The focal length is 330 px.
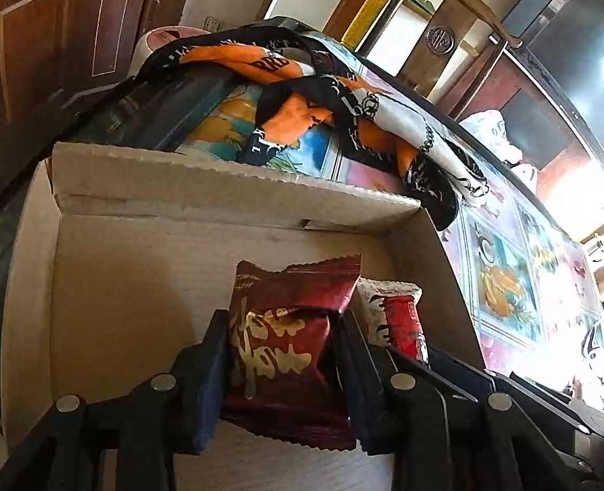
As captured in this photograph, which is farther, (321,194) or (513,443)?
(321,194)

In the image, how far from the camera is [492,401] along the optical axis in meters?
0.066

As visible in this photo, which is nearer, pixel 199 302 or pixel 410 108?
pixel 199 302

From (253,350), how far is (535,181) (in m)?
1.558

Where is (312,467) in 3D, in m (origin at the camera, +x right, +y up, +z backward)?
(0.006, -0.096, -0.119)

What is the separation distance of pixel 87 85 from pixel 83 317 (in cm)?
126.0

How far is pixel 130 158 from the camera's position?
10.9cm

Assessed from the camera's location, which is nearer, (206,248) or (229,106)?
(206,248)

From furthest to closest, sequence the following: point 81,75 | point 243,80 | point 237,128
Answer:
point 81,75
point 243,80
point 237,128

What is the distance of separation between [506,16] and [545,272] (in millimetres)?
1153

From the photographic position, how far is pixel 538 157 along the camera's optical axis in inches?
57.55

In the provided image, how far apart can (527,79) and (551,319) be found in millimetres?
1421

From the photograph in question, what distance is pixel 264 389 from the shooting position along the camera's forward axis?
0.091m

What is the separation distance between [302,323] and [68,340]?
0.089 meters

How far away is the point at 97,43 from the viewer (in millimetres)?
829

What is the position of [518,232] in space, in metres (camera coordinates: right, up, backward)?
(0.302, 0.015, -0.387)

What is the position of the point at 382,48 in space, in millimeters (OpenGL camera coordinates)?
(353, 824, -1184)

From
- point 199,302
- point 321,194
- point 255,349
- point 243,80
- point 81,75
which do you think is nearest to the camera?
point 255,349

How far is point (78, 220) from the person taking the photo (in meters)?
0.119

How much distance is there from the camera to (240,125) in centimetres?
21.7

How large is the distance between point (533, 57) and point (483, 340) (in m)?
1.420

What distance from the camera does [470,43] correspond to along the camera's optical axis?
1118 mm

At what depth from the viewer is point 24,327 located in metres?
0.074
